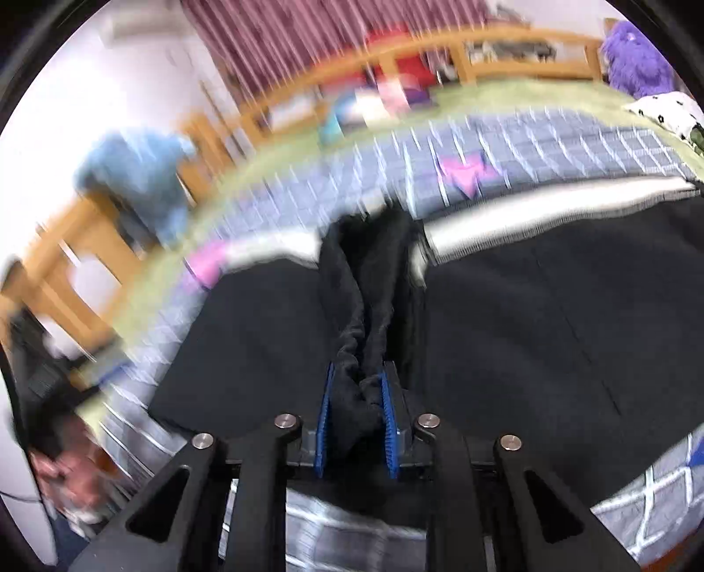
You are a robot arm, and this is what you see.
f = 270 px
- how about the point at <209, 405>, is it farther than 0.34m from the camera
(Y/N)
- N
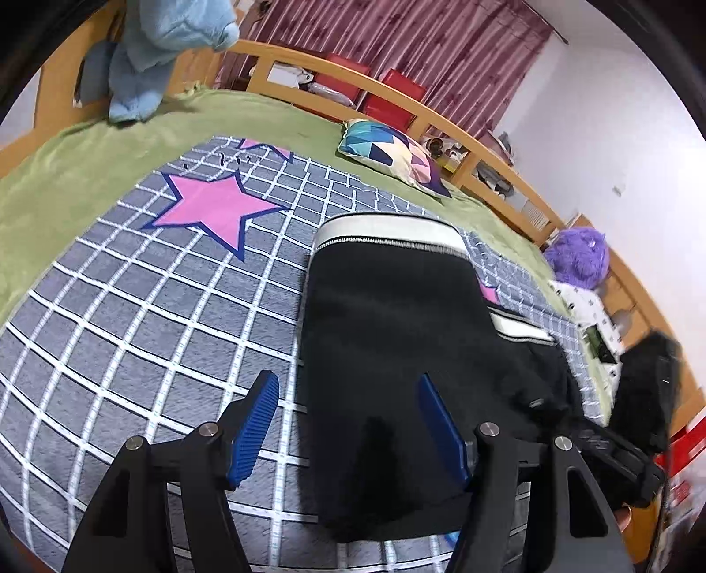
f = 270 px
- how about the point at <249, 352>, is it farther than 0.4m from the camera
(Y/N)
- N
